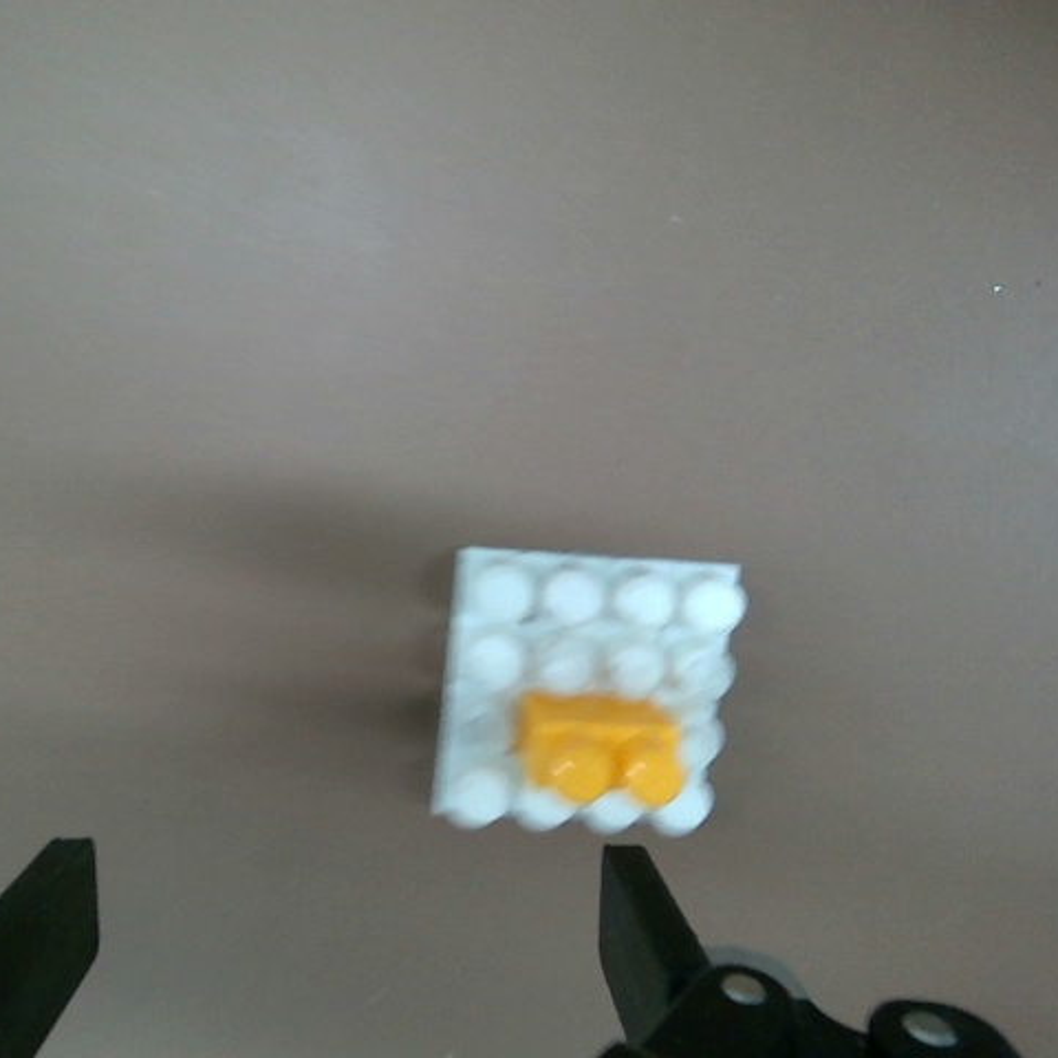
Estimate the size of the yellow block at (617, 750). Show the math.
True span ≈ 6.7 cm
Edge pixels: (520, 745), (678, 754)
Apparent span = √((678 - 520)² + (754 - 745)²) = 158 px
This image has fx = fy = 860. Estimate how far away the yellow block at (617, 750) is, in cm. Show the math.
Distance = focal length × true span / apparent span = 860 × 6.7 / 158 = 36.5 cm
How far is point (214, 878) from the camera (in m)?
0.408
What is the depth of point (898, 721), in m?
0.423
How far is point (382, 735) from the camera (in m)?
0.402
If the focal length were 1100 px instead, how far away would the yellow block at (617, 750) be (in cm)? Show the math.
Distance = focal length × true span / apparent span = 1100 × 6.7 / 158 = 46.6 cm
